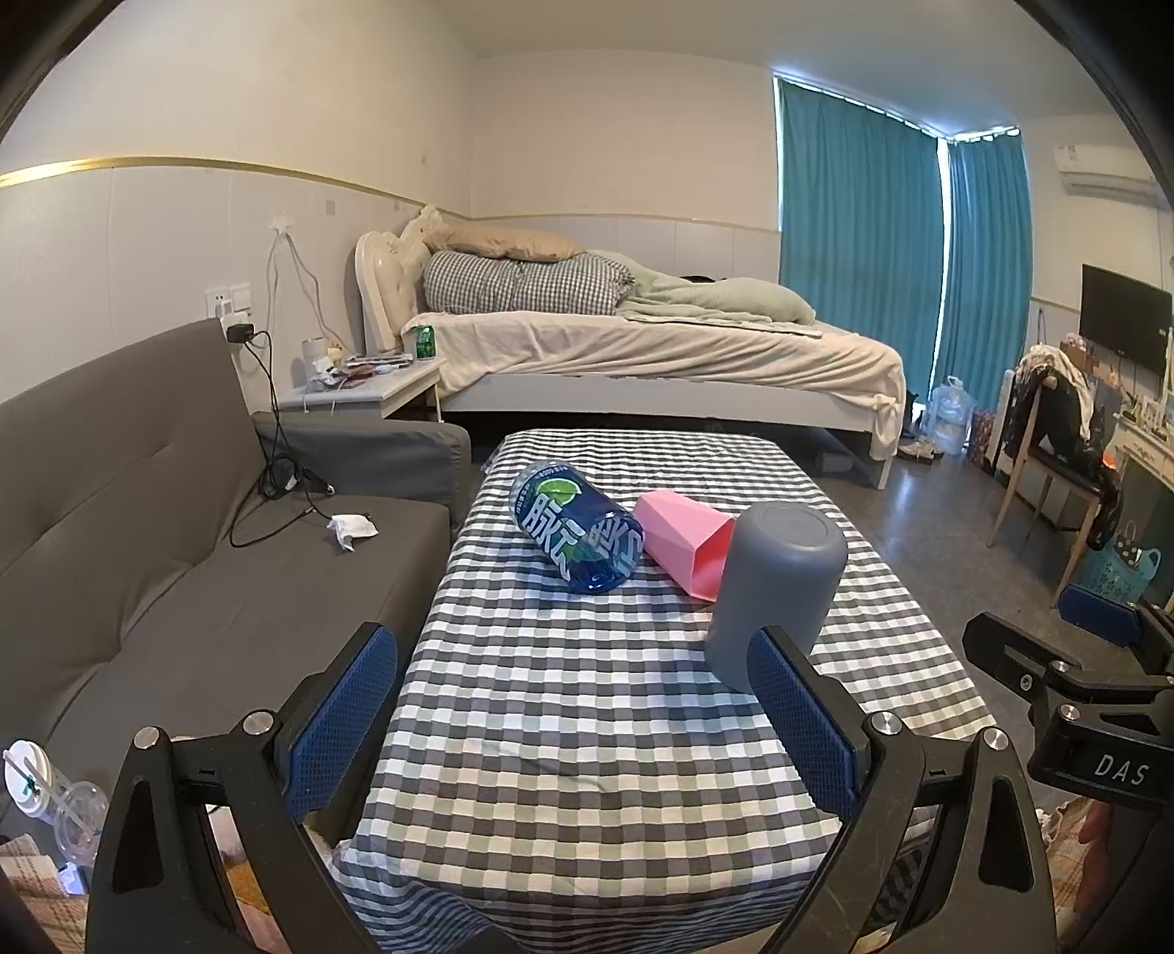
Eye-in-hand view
**To set a sponge in the same half of the image as the smooth grey round cup, should the robot put it in the right or left half?**
right

**If the blue drink bottle seen at 580,528 is struck on the side facing away from the smooth grey round cup, which way does it get knocked from the camera's view, right or left?**
right

**With depth measured from the camera, does `depth(the smooth grey round cup) < depth(the blue drink bottle seen at 580,528)` hold?**
yes

